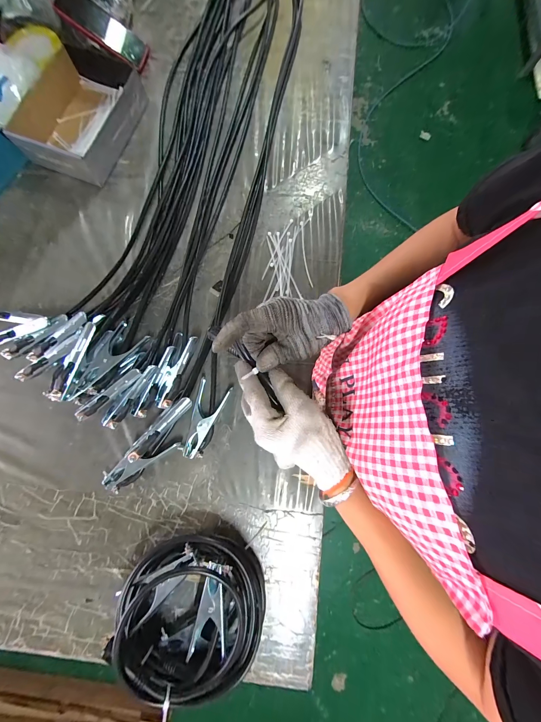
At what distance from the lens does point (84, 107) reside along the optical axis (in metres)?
0.562

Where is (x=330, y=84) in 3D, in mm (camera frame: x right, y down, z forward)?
(135, -631, 578)

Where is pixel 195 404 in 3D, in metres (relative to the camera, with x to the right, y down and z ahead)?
(-0.132, 0.075, 0.465)

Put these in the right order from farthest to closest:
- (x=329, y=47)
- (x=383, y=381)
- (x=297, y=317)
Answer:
(x=329, y=47) > (x=297, y=317) > (x=383, y=381)

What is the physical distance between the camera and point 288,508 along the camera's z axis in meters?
0.455

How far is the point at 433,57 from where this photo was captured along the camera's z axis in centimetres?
145.3

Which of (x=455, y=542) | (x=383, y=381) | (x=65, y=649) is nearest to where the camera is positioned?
(x=455, y=542)

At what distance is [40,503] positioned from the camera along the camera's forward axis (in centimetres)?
44.7

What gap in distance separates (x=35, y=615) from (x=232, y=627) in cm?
30.6

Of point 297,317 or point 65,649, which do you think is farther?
point 65,649

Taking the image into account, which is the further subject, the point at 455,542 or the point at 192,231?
the point at 192,231

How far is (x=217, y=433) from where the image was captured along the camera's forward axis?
1.540ft

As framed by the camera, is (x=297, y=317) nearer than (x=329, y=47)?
Yes

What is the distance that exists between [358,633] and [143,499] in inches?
50.98

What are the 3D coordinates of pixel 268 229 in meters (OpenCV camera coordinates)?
(-0.003, -0.274, 0.532)

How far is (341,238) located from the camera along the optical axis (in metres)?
0.532

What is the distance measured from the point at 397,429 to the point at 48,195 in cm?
76.5

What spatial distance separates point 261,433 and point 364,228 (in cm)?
142.2

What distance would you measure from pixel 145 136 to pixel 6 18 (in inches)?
15.08

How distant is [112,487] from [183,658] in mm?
263

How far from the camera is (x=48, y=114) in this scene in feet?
1.769

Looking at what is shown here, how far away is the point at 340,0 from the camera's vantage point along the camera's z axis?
2.102 feet

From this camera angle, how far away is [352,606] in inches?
45.30
